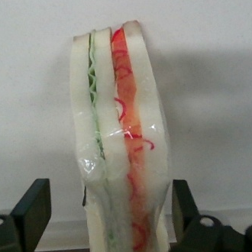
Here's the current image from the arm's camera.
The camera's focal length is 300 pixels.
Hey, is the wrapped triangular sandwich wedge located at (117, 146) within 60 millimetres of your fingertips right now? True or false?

true

